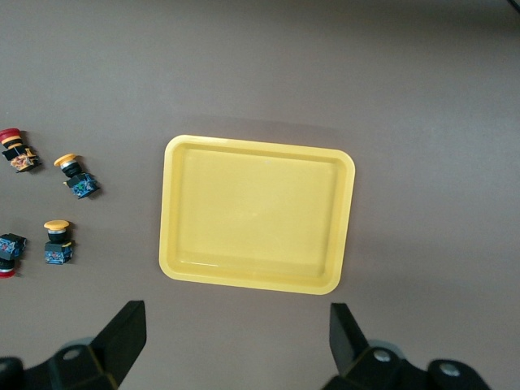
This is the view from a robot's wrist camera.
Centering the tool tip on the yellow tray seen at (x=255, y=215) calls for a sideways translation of 0.1 inches right.
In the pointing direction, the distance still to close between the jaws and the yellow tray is 16.7 inches.
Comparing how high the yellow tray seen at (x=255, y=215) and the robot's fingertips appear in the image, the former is higher.
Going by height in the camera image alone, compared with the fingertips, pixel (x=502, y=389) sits lower.
